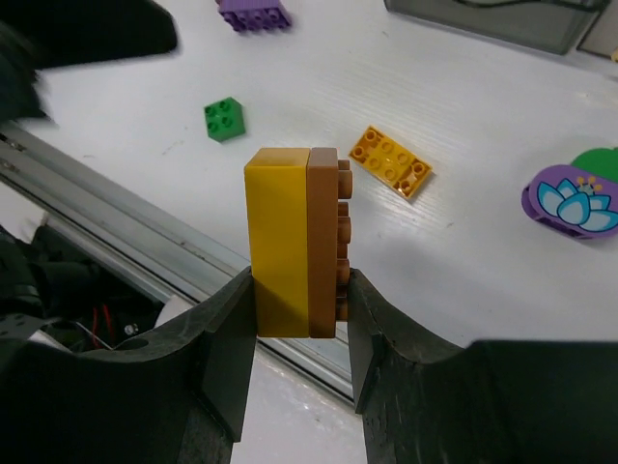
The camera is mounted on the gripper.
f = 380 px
(1) If the camera image is displayed rotated a half-turn, which side, left or right, would the yellow lego near (377, 152) be on relative to the green brick near (224, 115)?
1) left
2) right
Solution: 1
(2) Shove the yellow lego near (377, 152) away from the green brick near (224, 115): does it go left or right in this picture?
1) right
2) left
Solution: 1
(3) If the camera faces along -z, as in OpenGL, which would have the larger z coordinate, the yellow brick near (275, 174) or the green brick near (224, 115)?
1) the green brick
2) the yellow brick
Solution: 2
